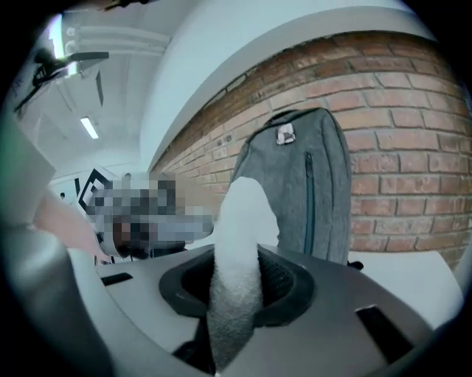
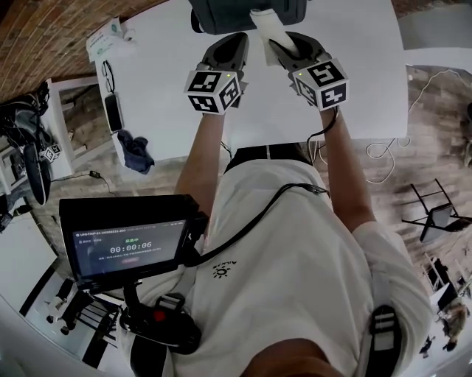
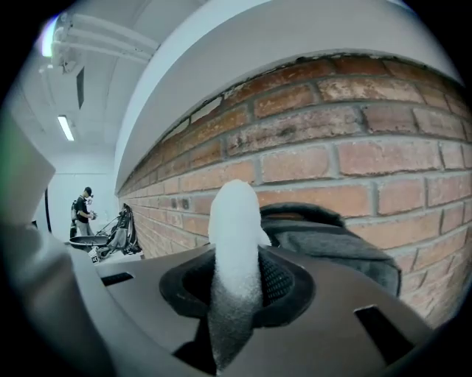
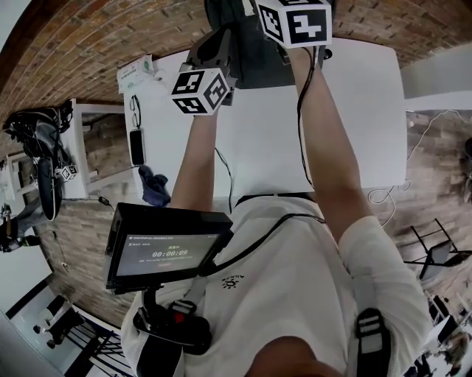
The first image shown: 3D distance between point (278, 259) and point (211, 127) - 0.64m
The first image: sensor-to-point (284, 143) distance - 0.23m
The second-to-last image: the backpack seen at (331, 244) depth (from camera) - 0.08m
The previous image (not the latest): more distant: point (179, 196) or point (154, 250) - point (154, 250)
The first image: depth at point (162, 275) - 0.04m
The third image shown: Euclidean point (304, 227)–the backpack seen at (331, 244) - 0.03m
